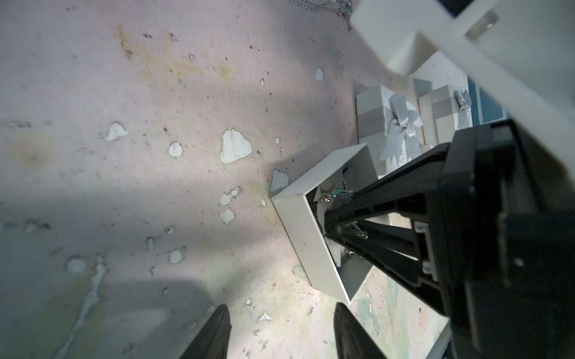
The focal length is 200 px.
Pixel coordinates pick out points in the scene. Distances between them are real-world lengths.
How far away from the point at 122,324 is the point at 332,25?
0.772 feet

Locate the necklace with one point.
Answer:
(337,194)

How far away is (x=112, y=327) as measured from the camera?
0.079 m

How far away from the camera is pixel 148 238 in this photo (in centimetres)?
8.8

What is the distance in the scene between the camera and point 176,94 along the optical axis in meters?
0.098

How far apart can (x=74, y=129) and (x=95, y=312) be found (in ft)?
0.215

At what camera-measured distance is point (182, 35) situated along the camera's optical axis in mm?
101

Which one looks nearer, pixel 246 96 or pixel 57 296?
pixel 57 296

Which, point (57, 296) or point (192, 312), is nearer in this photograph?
point (57, 296)

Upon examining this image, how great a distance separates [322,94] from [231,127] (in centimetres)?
8.8

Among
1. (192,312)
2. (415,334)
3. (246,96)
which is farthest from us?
(415,334)

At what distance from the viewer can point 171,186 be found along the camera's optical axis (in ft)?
0.309

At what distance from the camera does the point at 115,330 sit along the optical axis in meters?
0.079

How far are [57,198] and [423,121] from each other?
36.1 cm

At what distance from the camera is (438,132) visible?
27.0 cm

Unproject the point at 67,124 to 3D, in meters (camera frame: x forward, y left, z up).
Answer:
(0.075, 0.080, 0.024)

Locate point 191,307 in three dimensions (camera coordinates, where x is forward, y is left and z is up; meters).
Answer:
(0.096, 0.043, -0.051)

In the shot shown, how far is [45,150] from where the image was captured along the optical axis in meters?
0.072
